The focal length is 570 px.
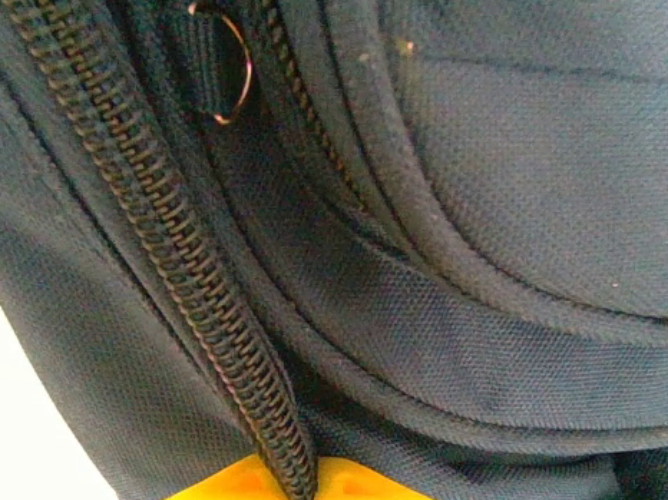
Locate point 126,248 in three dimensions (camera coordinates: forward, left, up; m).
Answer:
(0.072, 0.027, 0.000)

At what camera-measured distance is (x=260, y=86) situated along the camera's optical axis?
0.251 feet

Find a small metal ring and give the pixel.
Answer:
(227, 65)

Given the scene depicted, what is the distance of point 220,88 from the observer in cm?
7.6

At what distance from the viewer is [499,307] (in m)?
0.08

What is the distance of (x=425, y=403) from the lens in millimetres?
90

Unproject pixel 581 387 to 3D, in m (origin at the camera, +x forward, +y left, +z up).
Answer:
(0.095, -0.041, -0.023)

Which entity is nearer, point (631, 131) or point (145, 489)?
point (631, 131)

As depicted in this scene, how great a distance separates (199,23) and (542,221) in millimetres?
52

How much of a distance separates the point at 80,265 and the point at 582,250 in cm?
7.4

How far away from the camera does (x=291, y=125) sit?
0.251 ft

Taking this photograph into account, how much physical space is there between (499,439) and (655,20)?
6.4 centimetres

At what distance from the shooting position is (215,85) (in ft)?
0.25

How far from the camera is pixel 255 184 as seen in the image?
0.08 meters

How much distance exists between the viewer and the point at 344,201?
79 mm

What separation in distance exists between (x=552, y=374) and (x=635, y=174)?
34 mm

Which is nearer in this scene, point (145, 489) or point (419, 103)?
point (419, 103)
